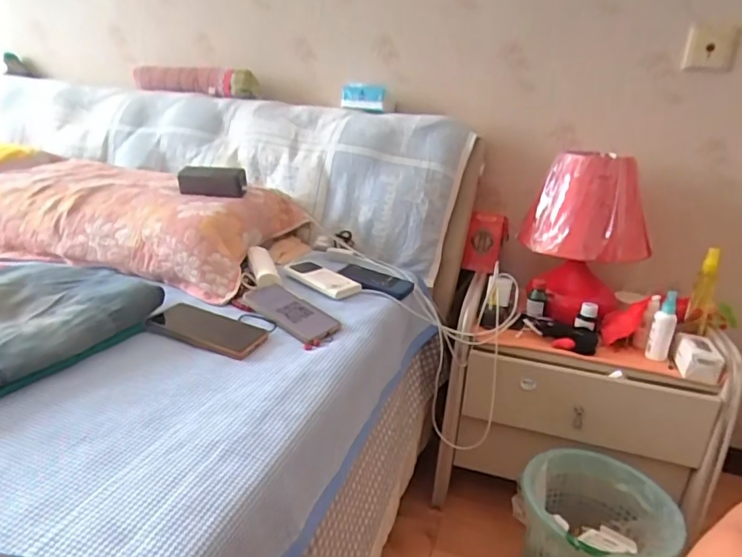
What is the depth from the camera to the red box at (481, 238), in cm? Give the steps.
Edge pixels: (491, 213), (479, 272)
Physical size across the line of sight ~ 15.4 cm
Size in pixels = sqrt((491 - 479)**2 + (272 - 213)**2) = 60 px
Focal length ~ 500 px
Distance from the camera = focal length * physical size / size in pixels = 500 * 15.4 / 60 = 128.3 cm
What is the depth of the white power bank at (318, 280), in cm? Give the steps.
Edge pixels: (290, 264), (353, 295)
Physical size across the line of sight ~ 13.4 cm
Size in pixels = sqrt((353 - 290)**2 + (295 - 264)**2) = 70 px
Distance from the camera = focal length * physical size / size in pixels = 500 * 13.4 / 70 = 95.7 cm
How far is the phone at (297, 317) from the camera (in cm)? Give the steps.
Edge pixels: (250, 290), (327, 337)
Physical size across the line of sight ~ 14.8 cm
Size in pixels = sqrt((327 - 250)**2 + (337 - 290)**2) = 90 px
Distance from the camera = focal length * physical size / size in pixels = 500 * 14.8 / 90 = 82.2 cm
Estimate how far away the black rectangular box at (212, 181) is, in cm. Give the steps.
Edge pixels: (177, 180), (246, 183)
Physical size across the line of sight ~ 14.1 cm
Size in pixels = sqrt((246 - 177)**2 + (183 - 180)**2) = 69 px
Distance from the camera = focal length * physical size / size in pixels = 500 * 14.1 / 69 = 102.2 cm
